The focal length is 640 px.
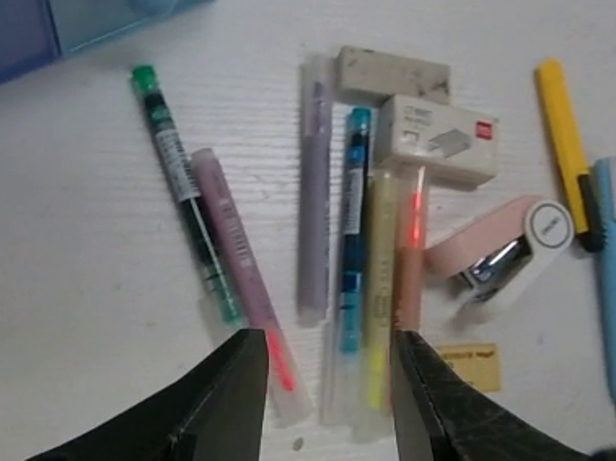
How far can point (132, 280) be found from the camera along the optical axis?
25.9 cm

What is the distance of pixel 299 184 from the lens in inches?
11.20

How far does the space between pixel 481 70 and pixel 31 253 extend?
0.223 metres

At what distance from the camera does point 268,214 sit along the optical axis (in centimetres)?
27.8

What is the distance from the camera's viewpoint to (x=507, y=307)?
27.3 cm

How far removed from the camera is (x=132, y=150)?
26.9 centimetres

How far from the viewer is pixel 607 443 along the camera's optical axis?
0.300m

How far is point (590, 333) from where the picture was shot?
1.013 feet

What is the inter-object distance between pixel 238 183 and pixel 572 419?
0.195 metres

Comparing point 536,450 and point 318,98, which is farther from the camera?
point 318,98

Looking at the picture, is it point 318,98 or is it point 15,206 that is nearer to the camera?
point 15,206

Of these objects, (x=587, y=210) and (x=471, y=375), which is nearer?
(x=471, y=375)

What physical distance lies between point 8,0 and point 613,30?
0.982 ft

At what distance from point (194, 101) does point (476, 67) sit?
0.141 metres

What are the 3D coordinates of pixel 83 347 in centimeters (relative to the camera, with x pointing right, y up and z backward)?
(-8.6, -4.5, -24.9)

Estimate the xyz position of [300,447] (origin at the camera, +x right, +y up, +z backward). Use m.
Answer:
(-0.003, -0.091, -0.262)

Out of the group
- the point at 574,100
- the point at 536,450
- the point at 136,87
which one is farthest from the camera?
the point at 574,100

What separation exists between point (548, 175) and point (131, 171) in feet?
0.660

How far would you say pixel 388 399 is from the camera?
0.272 metres

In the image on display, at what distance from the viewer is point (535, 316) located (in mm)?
302

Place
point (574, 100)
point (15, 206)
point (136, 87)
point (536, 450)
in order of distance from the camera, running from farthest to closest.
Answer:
point (574, 100), point (136, 87), point (15, 206), point (536, 450)

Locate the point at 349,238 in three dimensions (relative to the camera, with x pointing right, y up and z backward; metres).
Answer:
(0.018, -0.004, -0.279)

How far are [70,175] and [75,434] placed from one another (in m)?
0.101
